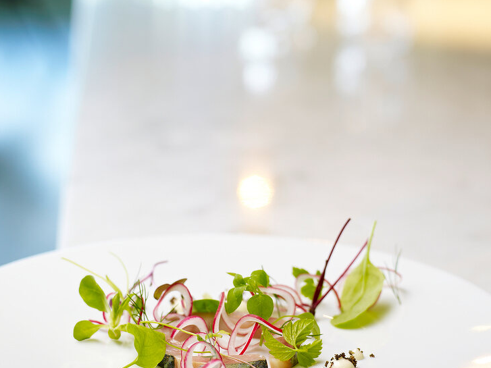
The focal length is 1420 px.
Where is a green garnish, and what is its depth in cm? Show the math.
Pixel: (359, 291)
Edge pixels: (345, 328), (376, 221)
Size in pixels = sqrt((376 - 345)^2 + (328 - 221)^2) = 111 px
True size: about 6.3 cm
Depth = focal length * true size / size in pixels = 1420 * 6.3 / 111 = 80.6 cm
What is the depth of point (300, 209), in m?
1.122
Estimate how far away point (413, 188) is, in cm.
118.5
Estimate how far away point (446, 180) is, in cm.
121.0
